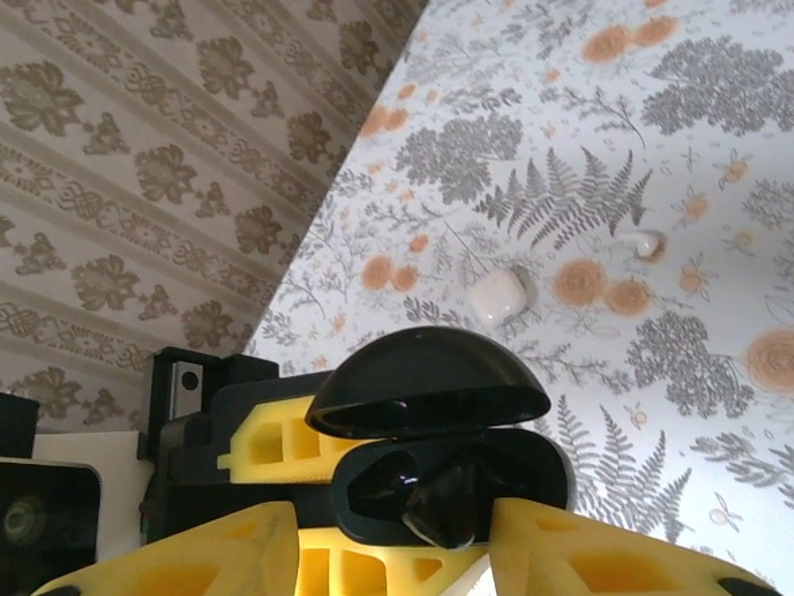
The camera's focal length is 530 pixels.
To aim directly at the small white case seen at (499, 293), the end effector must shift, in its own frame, down.
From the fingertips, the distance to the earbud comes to 1 cm.
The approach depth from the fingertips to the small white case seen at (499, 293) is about 34 cm.
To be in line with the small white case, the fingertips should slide 9 cm right.
